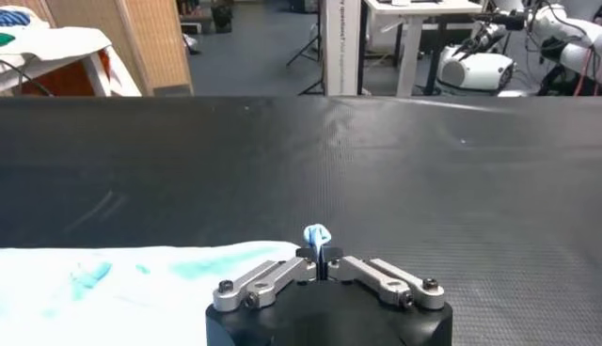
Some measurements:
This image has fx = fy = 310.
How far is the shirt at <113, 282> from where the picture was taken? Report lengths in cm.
~22.0cm
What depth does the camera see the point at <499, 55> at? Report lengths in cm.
~233.0cm
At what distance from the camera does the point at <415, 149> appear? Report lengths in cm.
~34.9cm
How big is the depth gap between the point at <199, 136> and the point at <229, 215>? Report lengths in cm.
~11.2cm
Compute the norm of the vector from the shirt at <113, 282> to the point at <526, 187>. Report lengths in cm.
~36.4cm
